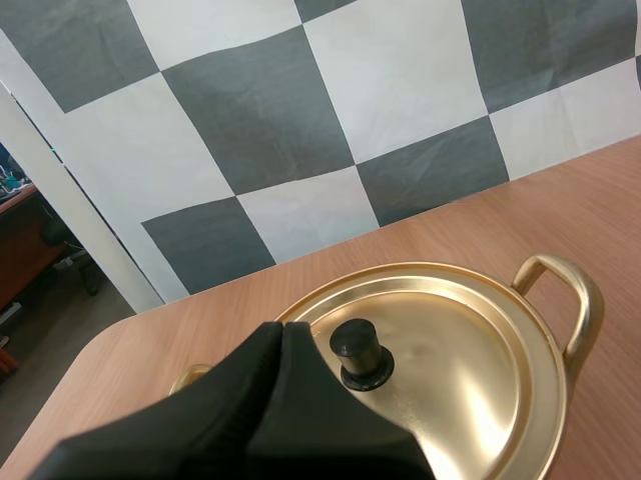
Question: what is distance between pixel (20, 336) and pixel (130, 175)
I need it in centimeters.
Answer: About 274.6 cm, straight-line.

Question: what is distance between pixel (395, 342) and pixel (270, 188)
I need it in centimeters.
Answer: About 30.7 cm, straight-line.

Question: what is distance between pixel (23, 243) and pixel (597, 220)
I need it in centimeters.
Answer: About 364.4 cm, straight-line.

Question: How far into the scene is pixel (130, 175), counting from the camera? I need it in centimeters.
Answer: That's 48.8 cm.

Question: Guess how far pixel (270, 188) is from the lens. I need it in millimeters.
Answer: The depth is 470 mm.

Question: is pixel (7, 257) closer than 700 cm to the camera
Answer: Yes

